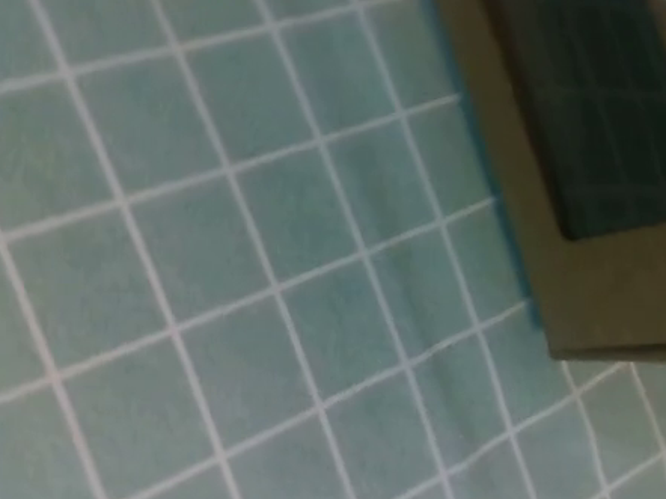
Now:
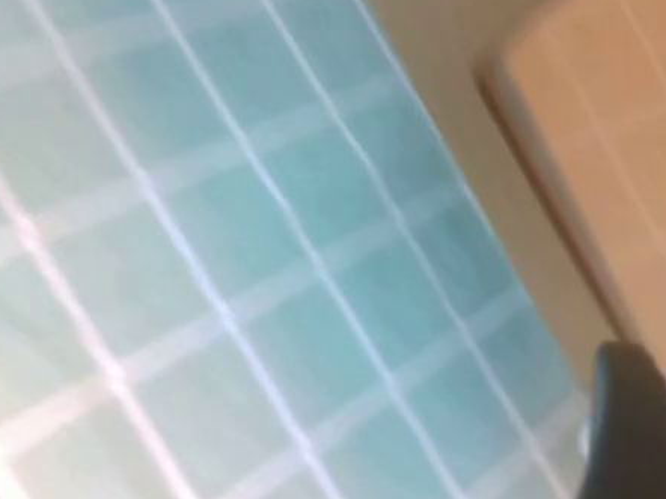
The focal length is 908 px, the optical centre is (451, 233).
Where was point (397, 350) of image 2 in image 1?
[86, 50]
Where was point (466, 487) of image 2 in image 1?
[135, 198]
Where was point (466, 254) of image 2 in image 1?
out of view
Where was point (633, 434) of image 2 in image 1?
on the gripper
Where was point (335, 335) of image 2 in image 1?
[14, 17]
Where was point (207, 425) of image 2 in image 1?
out of view
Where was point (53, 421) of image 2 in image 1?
out of view
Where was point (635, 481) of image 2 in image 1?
on the gripper
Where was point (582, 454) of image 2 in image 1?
on the gripper
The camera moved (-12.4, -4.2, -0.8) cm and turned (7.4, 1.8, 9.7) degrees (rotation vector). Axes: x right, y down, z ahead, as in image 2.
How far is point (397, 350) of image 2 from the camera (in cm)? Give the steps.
In image 1: (86, 50)
Lens distortion: small
Without the rotation = (86, 50) rotated by (-7.4, -1.8, -9.7) degrees = (42, 233)
Parallax in x = 42 - 397 = -355 px
Pixels from centre = 42 - 451 = -409 px
Depth = (focal length * move right - pixels from centre * move ahead) / parallax = (908 * (-12.4) - (-409) * (-0.8)) / (-355) = (-11259.2 - 327.2) / (-355) = -11586.4 / (-355) = 32.6 cm
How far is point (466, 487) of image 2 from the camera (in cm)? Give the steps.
In image 1: (135, 198)
Lens distortion: small
Without the rotation = (135, 198) rotated by (-7.4, -1.8, -9.7) degrees = (109, 373)
Parallax in x = 109 - 466 = -357 px
Pixels from centre = 109 - 451 = -342 px
Depth = (focal length * move right - pixels from centre * move ahead) / parallax = (908 * (-12.4) - (-342) * (-0.8)) / (-357) = (-11259.2 - 273.6) / (-357) = -11532.8 / (-357) = 32.3 cm
